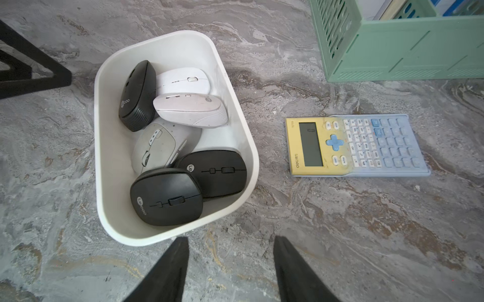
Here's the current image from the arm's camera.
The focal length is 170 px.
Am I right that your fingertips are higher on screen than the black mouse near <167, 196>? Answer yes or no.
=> No
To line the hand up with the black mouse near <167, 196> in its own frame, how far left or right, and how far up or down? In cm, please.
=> 6.9 cm left; 3.3 cm down
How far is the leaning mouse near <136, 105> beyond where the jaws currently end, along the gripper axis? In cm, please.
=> Approximately 15.6 cm
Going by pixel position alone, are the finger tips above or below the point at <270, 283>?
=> Above
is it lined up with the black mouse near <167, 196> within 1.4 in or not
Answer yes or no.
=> No
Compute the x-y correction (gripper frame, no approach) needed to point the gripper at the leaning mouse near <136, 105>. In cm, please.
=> 12.5 cm left; 3.7 cm up
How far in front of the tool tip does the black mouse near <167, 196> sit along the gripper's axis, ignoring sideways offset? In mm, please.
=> Approximately 74 mm
